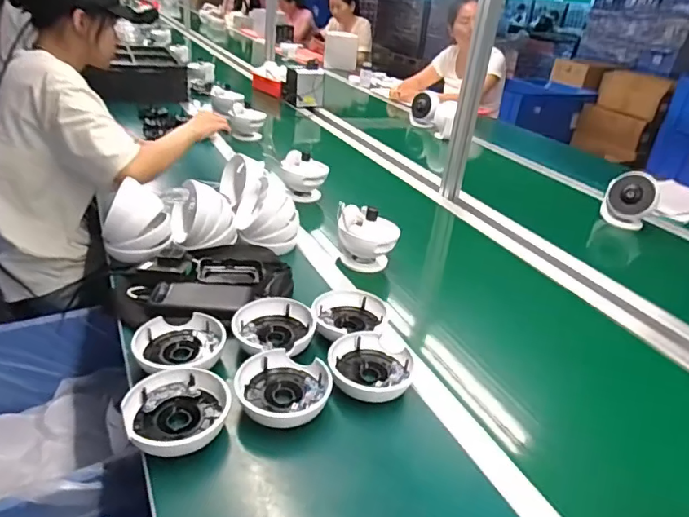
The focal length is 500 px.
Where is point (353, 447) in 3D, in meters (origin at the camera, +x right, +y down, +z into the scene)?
(0.011, 0.226, 0.593)

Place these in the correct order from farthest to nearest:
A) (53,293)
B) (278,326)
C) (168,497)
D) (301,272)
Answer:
1. (53,293)
2. (301,272)
3. (278,326)
4. (168,497)

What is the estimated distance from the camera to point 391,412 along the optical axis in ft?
2.10

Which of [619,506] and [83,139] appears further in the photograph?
[83,139]

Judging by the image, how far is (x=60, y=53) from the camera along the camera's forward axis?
1133 mm

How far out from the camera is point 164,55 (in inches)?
82.58

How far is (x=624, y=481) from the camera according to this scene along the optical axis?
796mm

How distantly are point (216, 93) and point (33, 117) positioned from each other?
84.1cm

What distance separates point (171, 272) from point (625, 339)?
30.81 inches

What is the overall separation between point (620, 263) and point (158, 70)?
5.483 feet

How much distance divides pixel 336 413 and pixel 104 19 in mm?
1019

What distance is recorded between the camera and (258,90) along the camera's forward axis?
222.2 cm

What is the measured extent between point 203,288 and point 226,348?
0.477ft

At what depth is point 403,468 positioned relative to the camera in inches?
22.31

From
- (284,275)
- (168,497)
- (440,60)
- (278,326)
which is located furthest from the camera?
(440,60)

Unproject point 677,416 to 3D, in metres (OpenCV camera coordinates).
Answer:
(0.518, 0.245, 0.766)

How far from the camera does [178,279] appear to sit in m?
0.82

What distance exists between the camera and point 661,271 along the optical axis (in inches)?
50.52

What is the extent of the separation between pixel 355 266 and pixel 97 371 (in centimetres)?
59.3

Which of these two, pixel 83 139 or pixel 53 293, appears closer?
pixel 83 139

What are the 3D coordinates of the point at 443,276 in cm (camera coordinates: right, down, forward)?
(27.5, 5.1, 138.1)

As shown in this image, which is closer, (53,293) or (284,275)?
(284,275)

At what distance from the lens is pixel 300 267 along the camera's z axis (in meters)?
0.94
